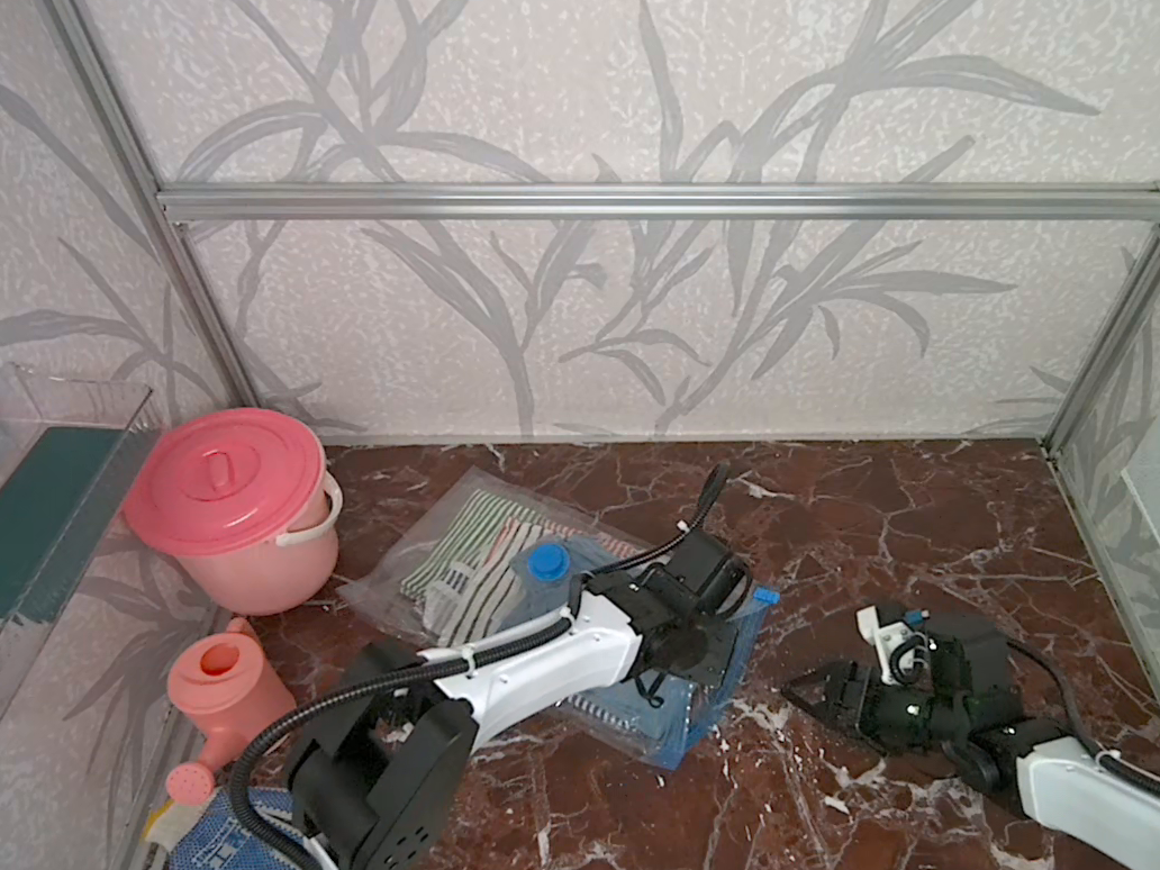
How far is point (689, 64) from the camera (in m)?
0.871
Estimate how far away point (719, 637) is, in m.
0.822
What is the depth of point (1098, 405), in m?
1.169
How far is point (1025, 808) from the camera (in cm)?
63.5
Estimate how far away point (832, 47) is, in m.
0.858
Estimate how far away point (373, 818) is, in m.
0.489
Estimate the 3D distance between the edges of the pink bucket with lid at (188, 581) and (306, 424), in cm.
22.9
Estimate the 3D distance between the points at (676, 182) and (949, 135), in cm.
31.0
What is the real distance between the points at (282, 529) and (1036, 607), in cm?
91.5
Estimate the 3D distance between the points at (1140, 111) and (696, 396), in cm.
61.6
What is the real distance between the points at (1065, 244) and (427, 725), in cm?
97.4
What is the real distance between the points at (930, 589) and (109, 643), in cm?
97.6
